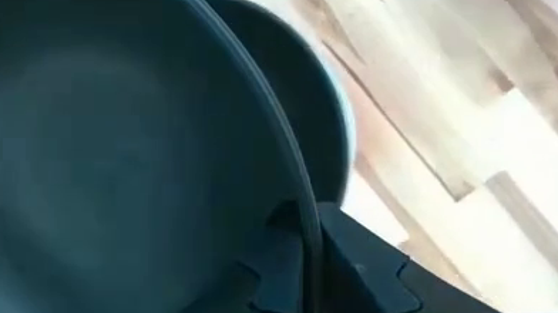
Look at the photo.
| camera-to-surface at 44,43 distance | 12.5 cm. |
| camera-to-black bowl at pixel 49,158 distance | 13.8 cm. |
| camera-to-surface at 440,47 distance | 35.3 cm. |
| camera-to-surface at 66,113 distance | 13.4 cm. |
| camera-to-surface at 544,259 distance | 34.9 cm. |
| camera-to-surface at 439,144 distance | 35.9 cm. |
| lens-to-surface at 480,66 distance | 34.8 cm. |
